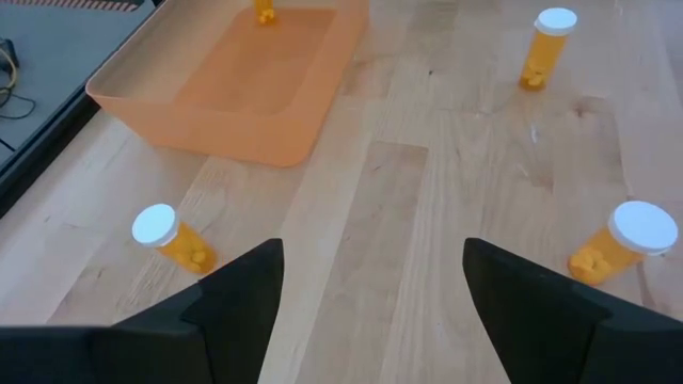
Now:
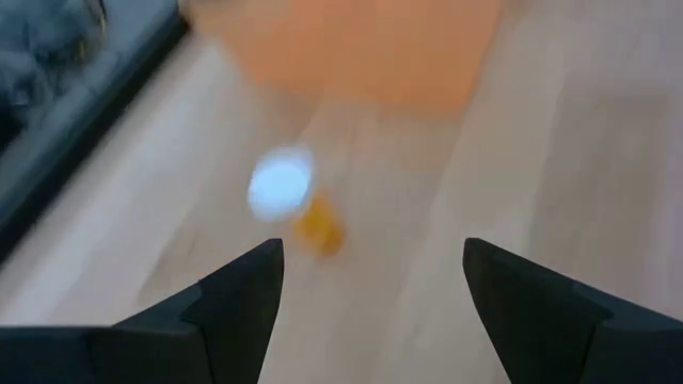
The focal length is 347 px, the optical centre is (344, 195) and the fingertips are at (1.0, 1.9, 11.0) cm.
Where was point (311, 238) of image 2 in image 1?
[188, 266]
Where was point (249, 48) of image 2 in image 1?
[145, 123]
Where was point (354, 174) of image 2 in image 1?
[226, 215]
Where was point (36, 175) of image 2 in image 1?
out of view
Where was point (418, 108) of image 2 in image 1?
[276, 162]
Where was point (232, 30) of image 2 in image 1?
[129, 112]
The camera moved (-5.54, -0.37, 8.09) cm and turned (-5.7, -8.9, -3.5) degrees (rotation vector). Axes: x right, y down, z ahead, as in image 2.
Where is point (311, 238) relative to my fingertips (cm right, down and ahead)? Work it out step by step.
Match in image 1: (188, 266)
Lens distortion: small
Corrected for the turn = (188, 266) rotated by (5.7, 8.9, 3.5) degrees = (248, 220)
Shift in x = 248 - 311 = -63 px
Pixels from centre = 248 - 344 = -96 px
Depth = (focal length * move right - pixels from centre * move ahead) / shift = (347 * (-5.54) - (-96) * 8.09) / (-63) = (-1922.38 - (-776.64)) / (-63) = -1145.74 / (-63) = 18.2 cm
Right of the camera = (x - centre x) * depth / focal length = (311 - 344) * 18.2 / 347 = -1.7 cm
Down from the camera = (y - centre y) * depth / focal length = (238 - 195) * 18.2 / 347 = 2.3 cm
From the fingertips = (right, down, depth) - fingertips = (-1.7, 2.3, 18.2) - (1.0, 1.9, 11.0) = (-2.7, 0.4, 7.2) cm
Between the fingers? no
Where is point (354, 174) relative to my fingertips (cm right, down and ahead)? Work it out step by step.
Match in image 1: (226, 215)
Lens distortion: small
Corrected for the turn = (226, 215) rotated by (5.7, 8.9, 3.5) degrees = (284, 175)
Shift in x = 284 - 354 = -70 px
Pixels from centre = 284 - 344 = -60 px
Depth = (focal length * move right - pixels from centre * move ahead) / shift = (347 * (-5.54) - (-60) * 8.09) / (-70) = (-1922.38 - (-485.4)) / (-70) = -1436.98 / (-70) = 20.5 cm
Right of the camera = (x - centre x) * depth / focal length = (354 - 344) * 20.5 / 347 = 0.6 cm
Down from the camera = (y - centre y) * depth / focal length = (174 - 195) * 20.5 / 347 = -1.2 cm
From the fingertips = (right, down, depth) - fingertips = (0.6, -1.2, 20.5) - (1.0, 1.9, 11.0) = (-0.4, -3.1, 9.5) cm
Between the fingers? no
